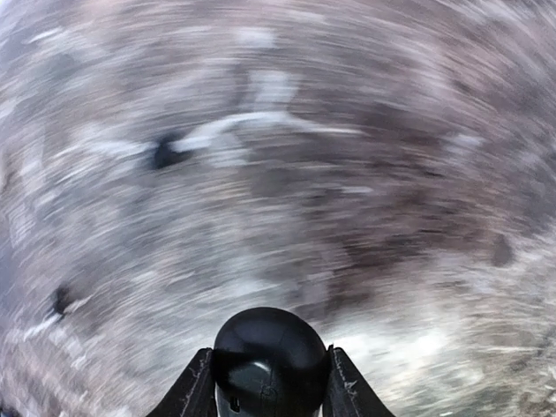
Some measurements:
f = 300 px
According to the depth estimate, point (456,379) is 12.4 centimeters from the camera.
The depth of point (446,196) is 12.5 centimeters.
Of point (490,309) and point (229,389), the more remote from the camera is point (490,309).
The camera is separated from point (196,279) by 16.5 centimeters.
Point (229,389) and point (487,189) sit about 13.5 centimeters from each other.
